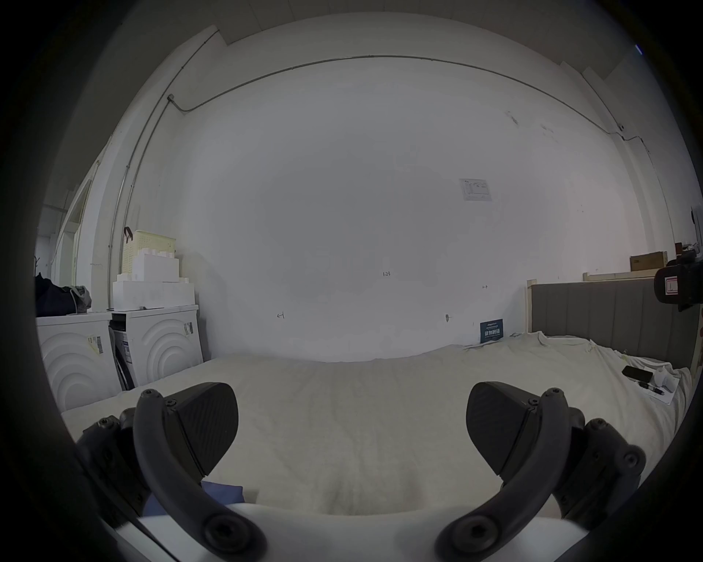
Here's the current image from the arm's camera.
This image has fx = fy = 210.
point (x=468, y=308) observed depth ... 112.2cm.
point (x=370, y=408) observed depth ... 57.0cm.
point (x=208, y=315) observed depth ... 126.1cm.
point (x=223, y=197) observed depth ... 129.0cm.
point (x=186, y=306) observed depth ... 105.2cm.
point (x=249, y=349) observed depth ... 121.8cm.
